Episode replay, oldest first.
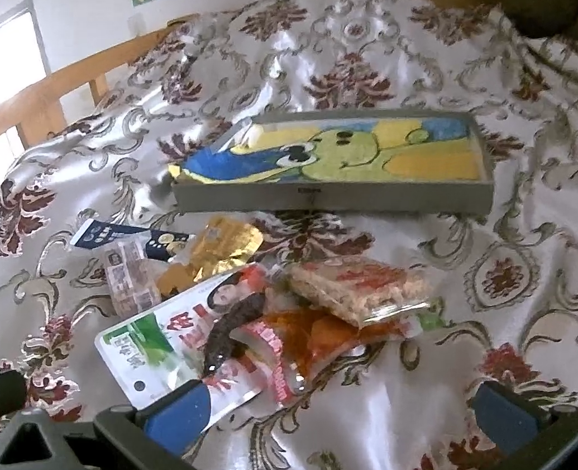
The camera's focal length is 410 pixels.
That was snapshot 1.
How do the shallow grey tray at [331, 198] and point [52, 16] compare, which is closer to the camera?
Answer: the shallow grey tray at [331, 198]
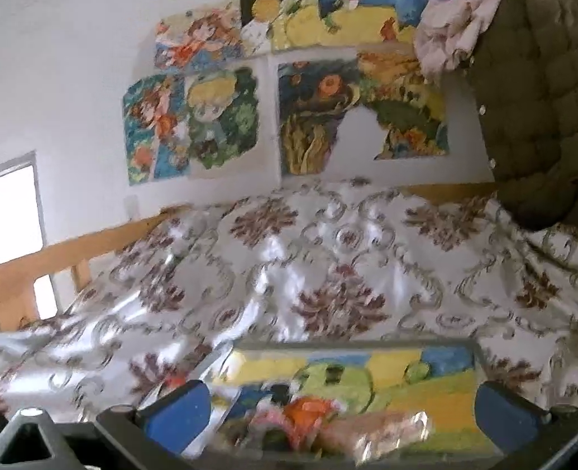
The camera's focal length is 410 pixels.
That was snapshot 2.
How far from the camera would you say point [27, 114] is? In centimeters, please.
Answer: 145.3 centimetres
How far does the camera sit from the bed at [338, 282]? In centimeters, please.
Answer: 74.0 centimetres
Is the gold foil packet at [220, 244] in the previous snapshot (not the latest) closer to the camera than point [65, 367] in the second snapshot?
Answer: yes
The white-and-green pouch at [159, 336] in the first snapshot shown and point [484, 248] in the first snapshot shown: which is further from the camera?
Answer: point [484, 248] in the first snapshot shown
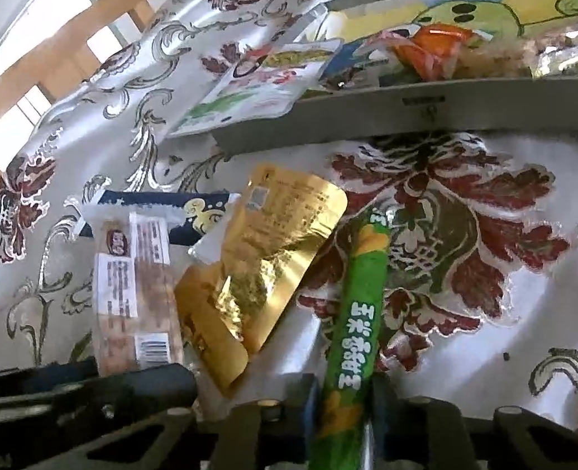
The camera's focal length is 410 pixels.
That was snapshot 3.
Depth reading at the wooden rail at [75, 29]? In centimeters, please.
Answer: 56.5 centimetres
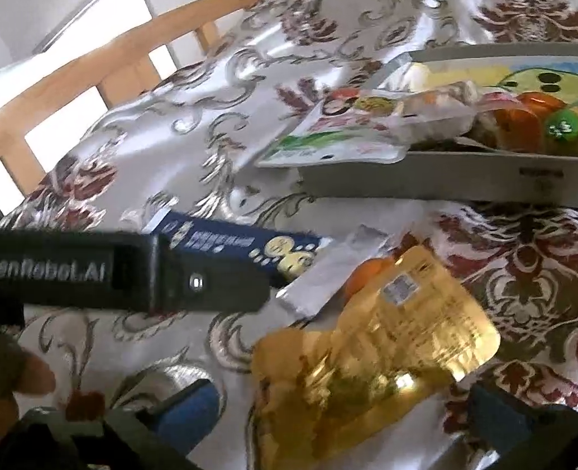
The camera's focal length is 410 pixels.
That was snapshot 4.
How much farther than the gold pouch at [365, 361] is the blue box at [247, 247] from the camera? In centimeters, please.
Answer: 10.1 centimetres
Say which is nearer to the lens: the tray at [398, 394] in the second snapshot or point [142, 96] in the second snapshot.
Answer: the tray at [398, 394] in the second snapshot
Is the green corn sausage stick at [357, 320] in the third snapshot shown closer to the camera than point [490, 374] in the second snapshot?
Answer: yes
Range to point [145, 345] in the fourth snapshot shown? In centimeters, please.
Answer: 20.4 centimetres
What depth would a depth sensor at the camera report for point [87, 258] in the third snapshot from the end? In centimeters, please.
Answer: 86.1 centimetres
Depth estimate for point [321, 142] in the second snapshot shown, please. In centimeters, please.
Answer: 127.1 centimetres
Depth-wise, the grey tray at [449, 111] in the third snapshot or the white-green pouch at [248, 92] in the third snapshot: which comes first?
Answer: the grey tray
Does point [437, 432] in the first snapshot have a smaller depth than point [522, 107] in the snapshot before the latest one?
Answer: no
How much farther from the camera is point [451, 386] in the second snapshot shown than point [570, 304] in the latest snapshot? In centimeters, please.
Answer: 28.2 centimetres
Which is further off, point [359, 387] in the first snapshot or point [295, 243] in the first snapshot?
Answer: point [295, 243] in the first snapshot
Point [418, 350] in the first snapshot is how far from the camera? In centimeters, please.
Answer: 26.7 centimetres
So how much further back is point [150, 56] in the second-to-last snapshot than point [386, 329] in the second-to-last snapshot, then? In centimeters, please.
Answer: 28.1 centimetres
